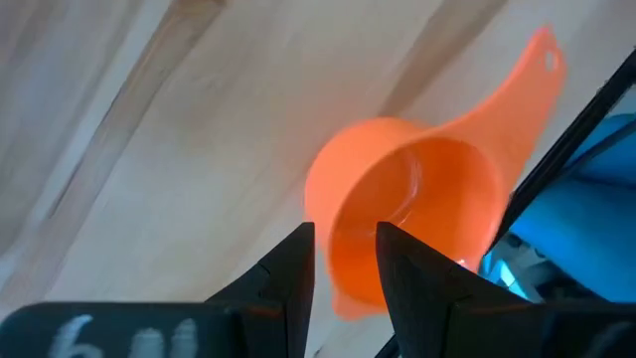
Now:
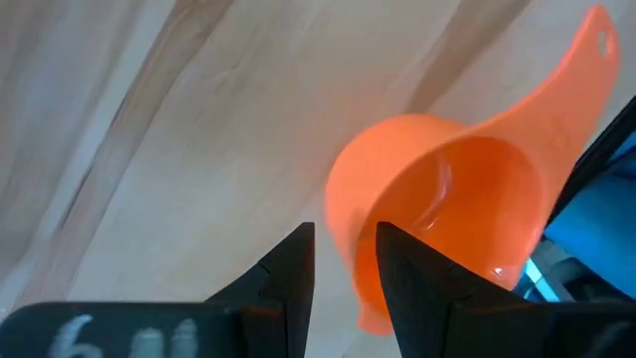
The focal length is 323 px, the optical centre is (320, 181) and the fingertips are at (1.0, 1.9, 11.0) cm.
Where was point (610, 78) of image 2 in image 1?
[556, 89]
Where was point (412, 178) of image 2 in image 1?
[385, 175]
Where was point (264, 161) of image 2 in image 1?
[248, 158]
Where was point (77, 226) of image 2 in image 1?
[66, 216]
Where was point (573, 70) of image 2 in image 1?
[524, 81]
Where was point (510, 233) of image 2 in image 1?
[473, 225]
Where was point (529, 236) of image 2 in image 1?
[489, 227]
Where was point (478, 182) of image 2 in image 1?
[445, 179]
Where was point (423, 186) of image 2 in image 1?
[395, 182]
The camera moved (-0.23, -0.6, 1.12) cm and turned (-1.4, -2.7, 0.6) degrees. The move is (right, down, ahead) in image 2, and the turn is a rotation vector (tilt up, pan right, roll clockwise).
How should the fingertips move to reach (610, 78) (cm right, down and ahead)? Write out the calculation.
In image 1: (556, 89)
Lens distortion: small
Without the rotation = (556, 89) rotated by (1.4, 2.7, -0.6) degrees = (581, 74)
Disparity in x = 581 - 610 = -29 px
Pixels from centre = 581 - 320 = 261 px
Depth = (focal length · move right - pixels from centre · move ahead) / disparity = (323 · (-0.23) - 261 · 1.12) / (-29) = (-74.29 - 292.32) / (-29) = -366.61 / (-29) = 12.6 cm
Right of the camera ≈ 11.5 cm
Down from the camera ≈ -4.1 cm
Offset = (right, down, depth) - fingertips = (11.5, -4.1, 12.6) - (1.0, 1.9, 11.0) = (10.5, -6.0, 1.6) cm
Between the fingers? no
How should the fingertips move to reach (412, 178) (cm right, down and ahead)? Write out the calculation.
In image 1: (385, 175)
Lens distortion: small
Without the rotation = (385, 175) rotated by (1.4, 2.7, -0.6) degrees = (401, 166)
Disparity in y = 166 - 178 = -12 px
Pixels from centre = 166 - 181 = -15 px
Depth = (focal length · move down - pixels from centre · move ahead) / disparity = (323 · (-0.6) - (-15) · 1.12) / (-12) = (-193.8 - (-16.8)) / (-12) = -177 / (-12) = 14.8 cm
Right of the camera = (x - centre x) · depth / focal length = (412 - 320) · 14.8 / 323 = 4.2 cm
Down from the camera = (y - centre y) · depth / focal length = (178 - 181) · 14.8 / 323 = -0.1 cm
Offset = (right, down, depth) - fingertips = (4.2, -0.1, 14.8) - (1.0, 1.9, 11.0) = (3.2, -2.0, 3.8) cm
Between the fingers? no
